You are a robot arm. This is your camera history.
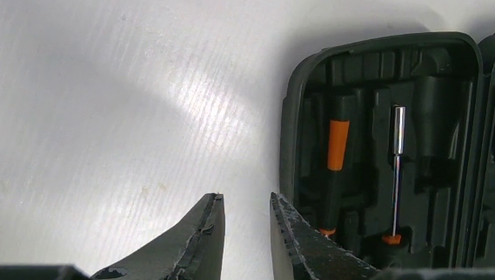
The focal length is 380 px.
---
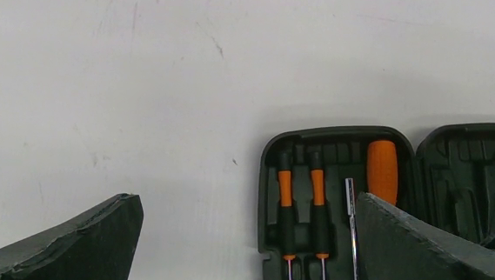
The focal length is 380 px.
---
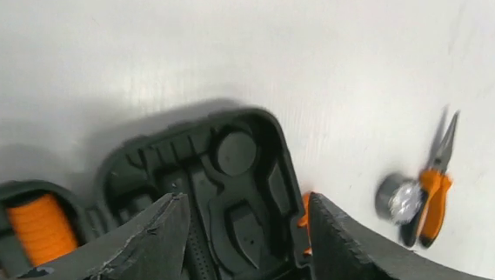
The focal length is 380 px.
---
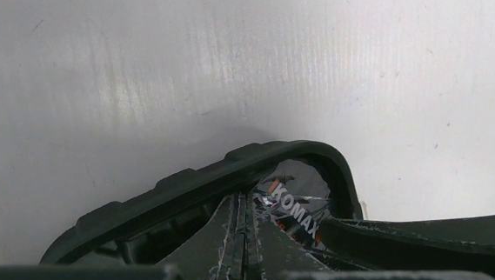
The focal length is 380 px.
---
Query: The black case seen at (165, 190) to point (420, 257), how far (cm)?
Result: 10.0
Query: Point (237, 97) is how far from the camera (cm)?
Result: 17.8
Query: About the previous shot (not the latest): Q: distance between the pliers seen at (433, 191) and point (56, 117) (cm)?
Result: 38.8
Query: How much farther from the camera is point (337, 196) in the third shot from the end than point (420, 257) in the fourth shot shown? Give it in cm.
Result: 22.4
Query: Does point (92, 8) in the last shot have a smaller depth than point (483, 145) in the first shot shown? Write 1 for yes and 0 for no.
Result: 1
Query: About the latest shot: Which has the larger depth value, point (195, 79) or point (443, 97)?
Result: point (443, 97)
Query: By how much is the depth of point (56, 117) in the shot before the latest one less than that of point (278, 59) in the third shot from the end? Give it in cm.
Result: 15.4
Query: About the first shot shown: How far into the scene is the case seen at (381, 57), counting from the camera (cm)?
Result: 25.6
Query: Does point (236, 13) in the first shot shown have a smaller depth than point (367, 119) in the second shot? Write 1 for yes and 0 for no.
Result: 1
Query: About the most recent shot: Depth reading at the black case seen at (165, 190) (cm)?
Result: 15.9
